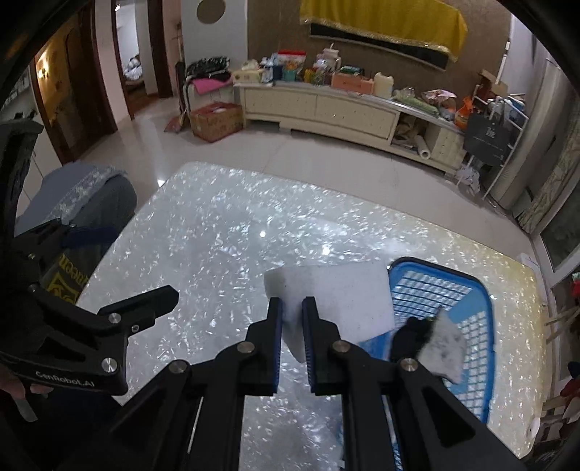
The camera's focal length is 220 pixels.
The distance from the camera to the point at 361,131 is 135.3 centimetres.
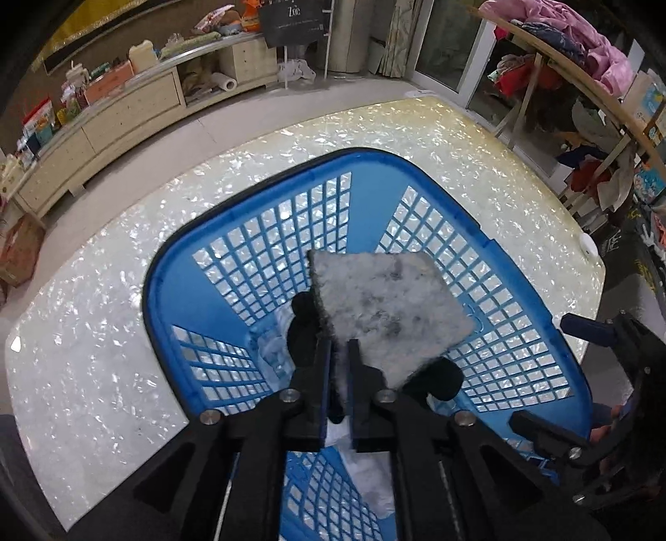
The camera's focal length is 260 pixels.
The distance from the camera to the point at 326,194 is 16.2 centimetres.
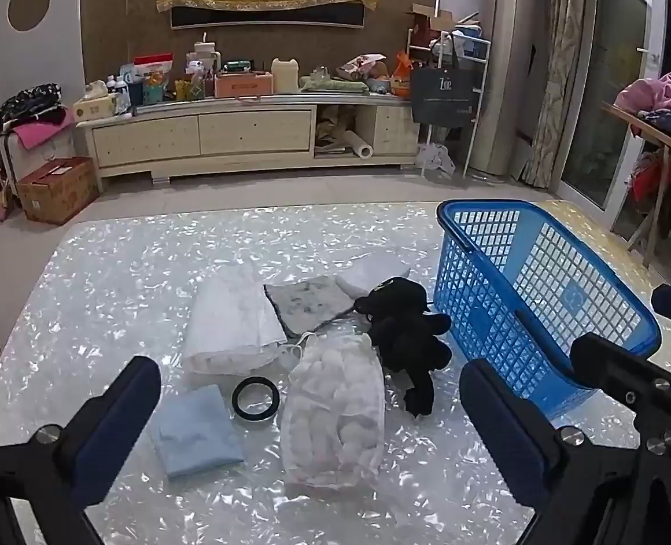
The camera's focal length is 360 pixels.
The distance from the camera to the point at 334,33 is 162.1 centimetres.
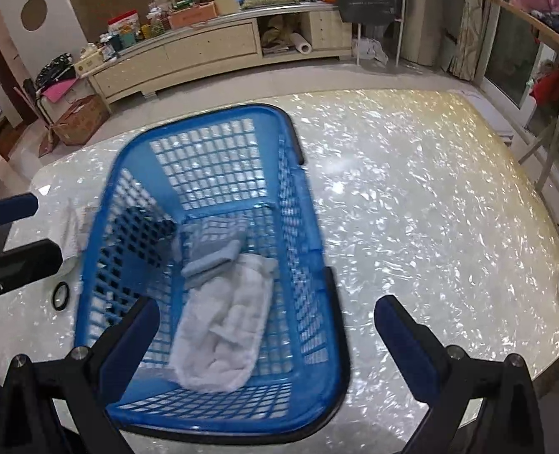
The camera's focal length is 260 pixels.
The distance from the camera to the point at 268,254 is 29.3 centimetres.
